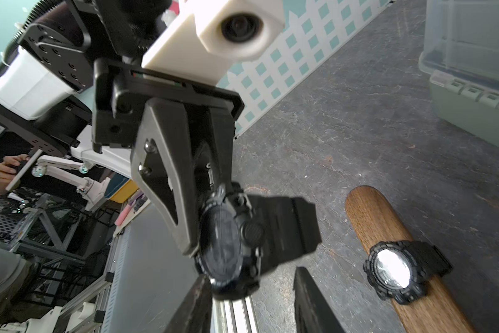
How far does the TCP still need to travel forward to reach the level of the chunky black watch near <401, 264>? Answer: 87 mm
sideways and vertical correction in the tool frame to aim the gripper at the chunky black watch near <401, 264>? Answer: right 152 mm; down 83 mm
